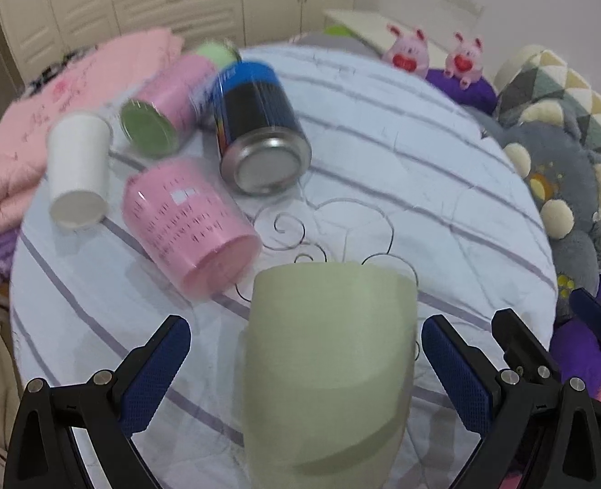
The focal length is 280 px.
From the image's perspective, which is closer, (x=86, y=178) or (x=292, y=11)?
(x=86, y=178)

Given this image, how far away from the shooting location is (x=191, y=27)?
1.240m

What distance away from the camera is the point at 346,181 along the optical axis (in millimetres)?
215

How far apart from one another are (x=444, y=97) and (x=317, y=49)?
0.194 m

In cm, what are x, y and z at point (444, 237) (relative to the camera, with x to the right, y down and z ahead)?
(10.9, -0.5, 19.3)

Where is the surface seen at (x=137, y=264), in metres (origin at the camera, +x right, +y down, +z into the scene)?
(-0.116, 0.015, 0.176)

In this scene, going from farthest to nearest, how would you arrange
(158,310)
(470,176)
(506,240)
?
(470,176), (506,240), (158,310)

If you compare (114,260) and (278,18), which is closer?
(114,260)

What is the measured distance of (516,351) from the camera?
9.3 cm

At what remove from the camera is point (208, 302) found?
165 mm

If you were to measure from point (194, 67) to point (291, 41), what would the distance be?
4.306 ft

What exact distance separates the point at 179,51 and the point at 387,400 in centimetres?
139.6

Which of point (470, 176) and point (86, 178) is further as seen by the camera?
point (470, 176)

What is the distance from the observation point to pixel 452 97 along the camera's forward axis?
586 millimetres

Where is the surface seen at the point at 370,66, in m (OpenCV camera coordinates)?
(0.095, -0.241, 0.317)

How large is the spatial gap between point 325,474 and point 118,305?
16.3 cm

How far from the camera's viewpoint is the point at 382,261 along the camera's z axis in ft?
0.597

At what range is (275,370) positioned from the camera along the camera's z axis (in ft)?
0.306

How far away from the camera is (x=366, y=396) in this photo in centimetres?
8.3

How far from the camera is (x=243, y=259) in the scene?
15.8cm

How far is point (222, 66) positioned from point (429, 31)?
1.384 meters

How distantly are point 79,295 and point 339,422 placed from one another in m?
0.197

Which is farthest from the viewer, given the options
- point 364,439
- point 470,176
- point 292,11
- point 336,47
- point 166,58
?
point 292,11
